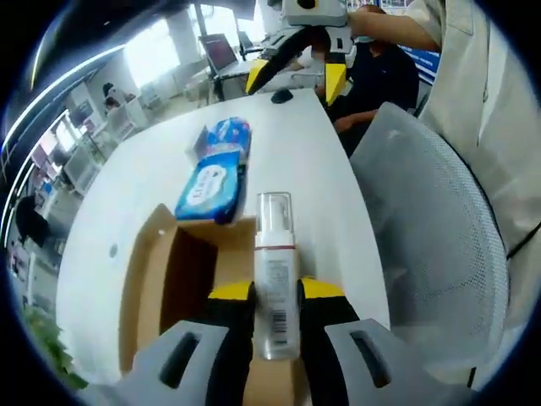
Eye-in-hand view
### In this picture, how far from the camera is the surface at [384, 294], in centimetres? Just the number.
20.4

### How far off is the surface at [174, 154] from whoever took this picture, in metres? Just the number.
0.497

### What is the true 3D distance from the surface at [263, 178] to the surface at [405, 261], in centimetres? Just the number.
31.2

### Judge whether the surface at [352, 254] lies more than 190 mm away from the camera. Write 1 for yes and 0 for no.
1

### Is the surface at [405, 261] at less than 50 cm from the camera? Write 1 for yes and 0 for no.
1

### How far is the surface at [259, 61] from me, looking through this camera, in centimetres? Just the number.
16.9

